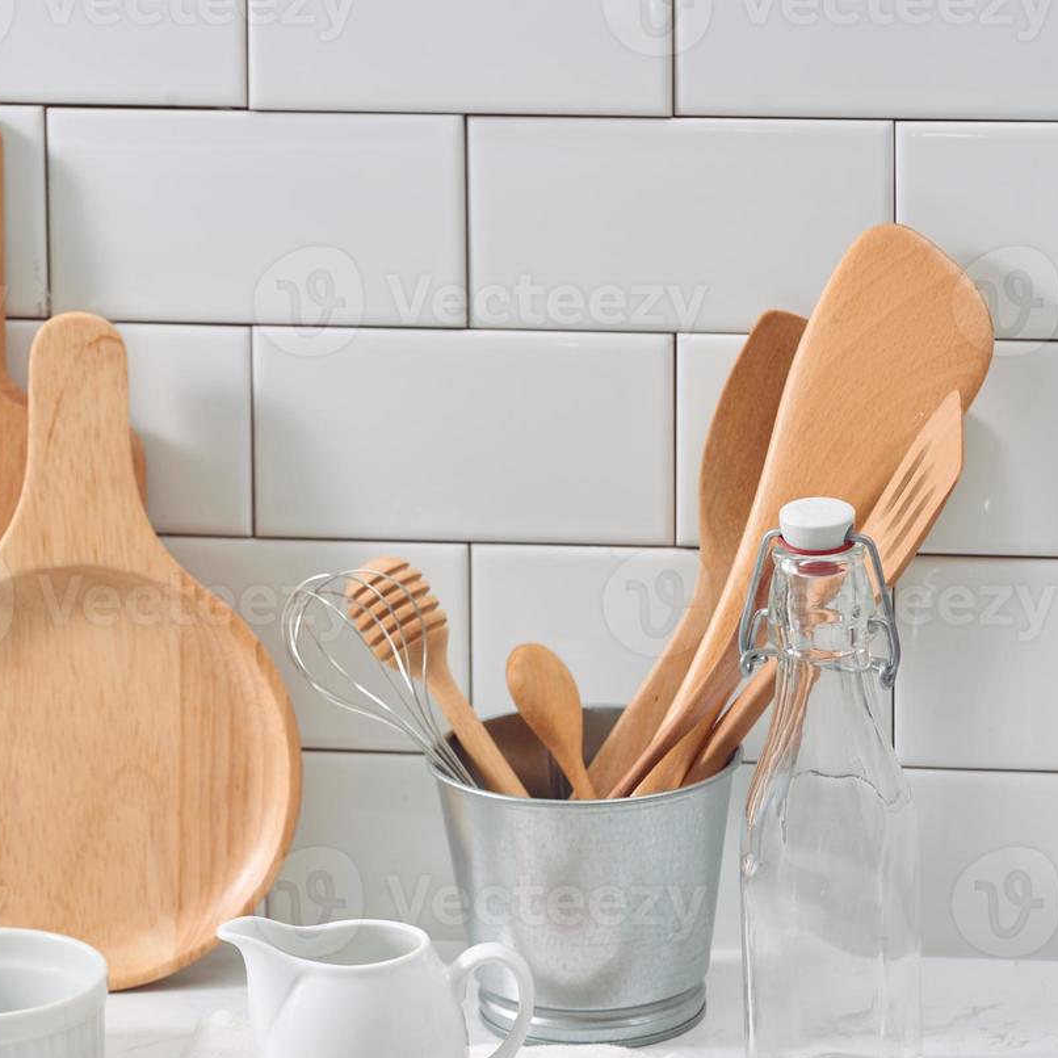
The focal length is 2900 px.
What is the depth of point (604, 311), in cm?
108.5
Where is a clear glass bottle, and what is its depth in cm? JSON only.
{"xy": [827, 835], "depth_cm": 98.0}
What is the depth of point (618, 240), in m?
1.079
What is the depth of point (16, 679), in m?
1.090
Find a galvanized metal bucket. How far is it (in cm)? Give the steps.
Location: (590, 894)
Edges: (490, 719), (671, 1032)
Apparent size = √((671 − 490)² + (1032 − 719)²) = 362 px
True size ≈ 12.5 cm
Distance = focal length × true size / apparent size = 2900 × 12.5 / 362 = 100.1 cm
